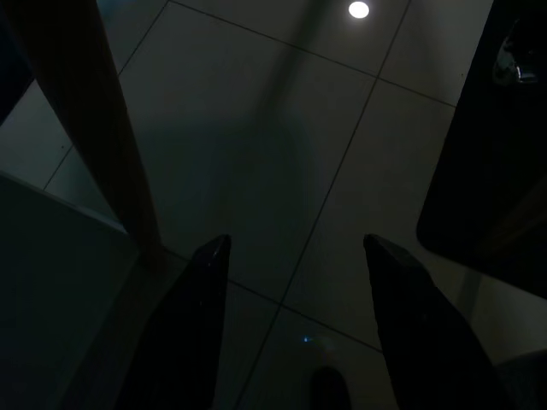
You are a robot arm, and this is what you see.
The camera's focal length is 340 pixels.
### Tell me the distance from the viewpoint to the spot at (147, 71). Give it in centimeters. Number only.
83.8

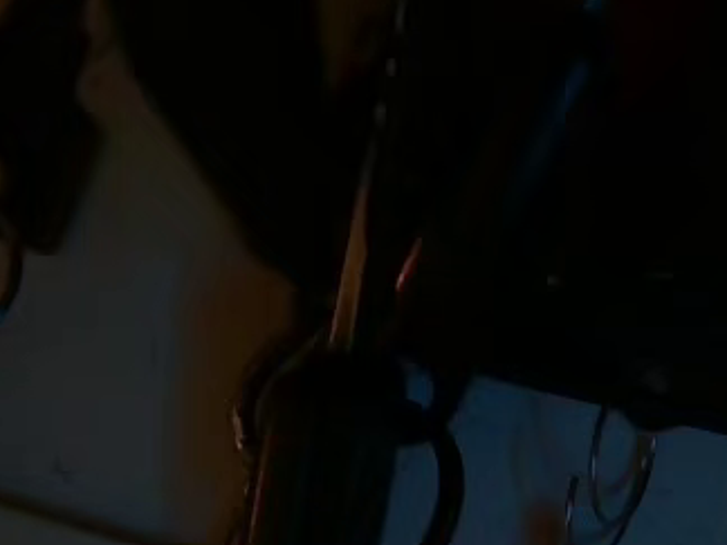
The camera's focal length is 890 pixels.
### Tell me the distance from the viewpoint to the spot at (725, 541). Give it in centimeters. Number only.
11.2

